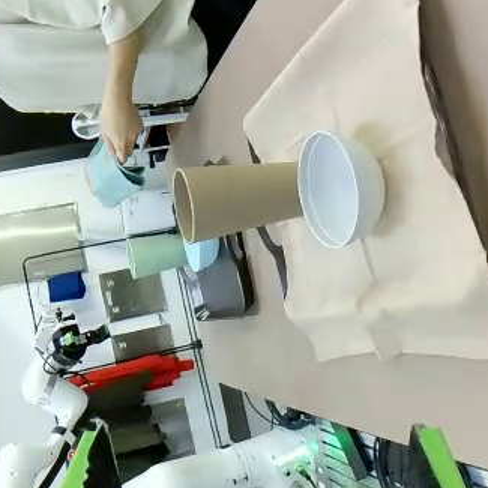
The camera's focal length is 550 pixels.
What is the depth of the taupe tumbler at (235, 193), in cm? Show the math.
True span ≈ 7.3 cm
Endpoints: (233, 165), (239, 231)
Span in pixels = sqrt((239 - 233)^2 + (231 - 165)^2) = 66 px
Depth = focal length * true span / span in pixels = 550 * 7.3 / 66 = 60.8 cm
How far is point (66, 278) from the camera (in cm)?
443.9
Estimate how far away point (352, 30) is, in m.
0.474
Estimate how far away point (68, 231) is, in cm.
446.2
